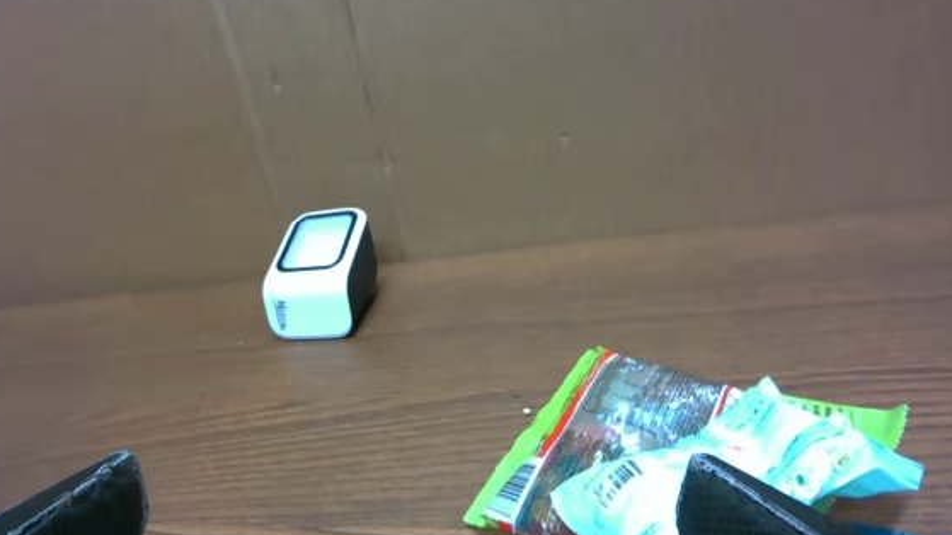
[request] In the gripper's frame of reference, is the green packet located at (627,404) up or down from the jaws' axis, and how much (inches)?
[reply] down: 4.6 in
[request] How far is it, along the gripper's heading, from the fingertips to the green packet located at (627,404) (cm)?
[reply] 17.7 cm
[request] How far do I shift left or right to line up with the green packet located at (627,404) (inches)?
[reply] right: 4.7 in
